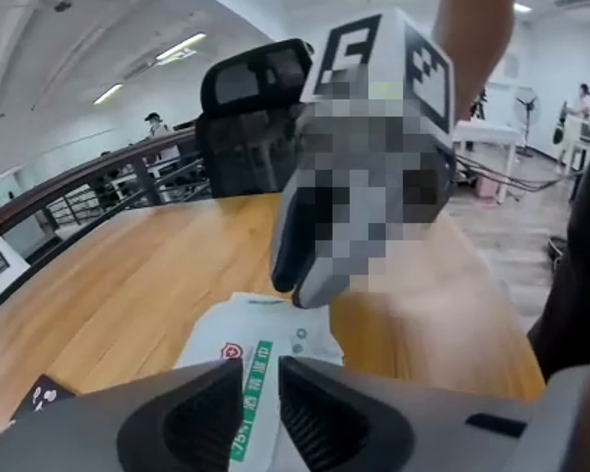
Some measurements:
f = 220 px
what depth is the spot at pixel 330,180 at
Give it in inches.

5.7

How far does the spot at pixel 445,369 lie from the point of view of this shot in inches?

5.7

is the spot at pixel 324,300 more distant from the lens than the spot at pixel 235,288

No.

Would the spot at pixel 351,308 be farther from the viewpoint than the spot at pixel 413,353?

Yes.

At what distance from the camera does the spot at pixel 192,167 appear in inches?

50.9

